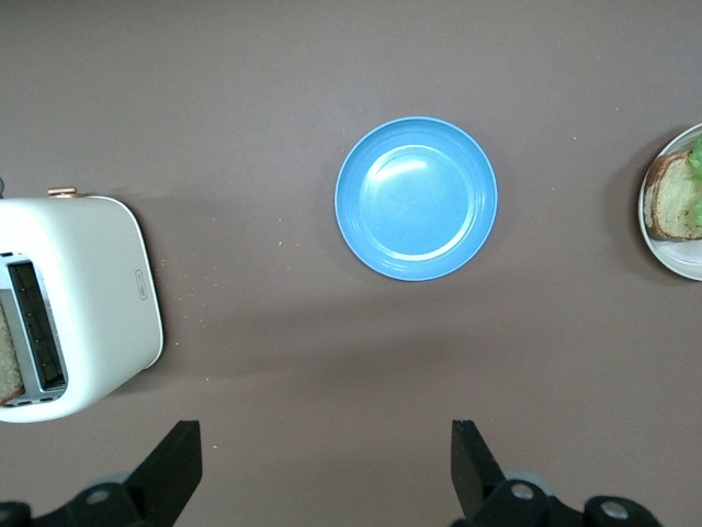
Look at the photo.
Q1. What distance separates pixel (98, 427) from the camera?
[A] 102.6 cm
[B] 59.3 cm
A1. [B] 59.3 cm

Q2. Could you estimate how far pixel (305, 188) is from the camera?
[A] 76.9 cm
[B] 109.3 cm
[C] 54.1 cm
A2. [C] 54.1 cm

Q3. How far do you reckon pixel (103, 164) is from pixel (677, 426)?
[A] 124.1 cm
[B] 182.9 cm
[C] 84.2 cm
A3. [C] 84.2 cm

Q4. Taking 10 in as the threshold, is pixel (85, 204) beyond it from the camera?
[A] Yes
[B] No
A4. [A] Yes

